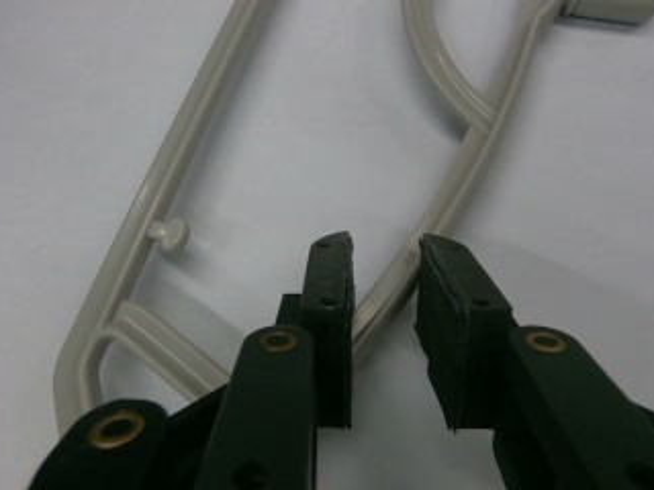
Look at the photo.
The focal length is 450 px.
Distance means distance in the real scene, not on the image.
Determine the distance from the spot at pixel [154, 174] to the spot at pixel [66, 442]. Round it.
approximately 10 centimeters
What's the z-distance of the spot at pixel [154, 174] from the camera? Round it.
approximately 14 centimeters
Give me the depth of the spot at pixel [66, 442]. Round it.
approximately 5 centimeters
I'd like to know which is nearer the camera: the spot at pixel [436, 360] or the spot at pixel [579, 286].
the spot at pixel [436, 360]
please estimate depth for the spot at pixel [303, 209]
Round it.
approximately 13 centimeters
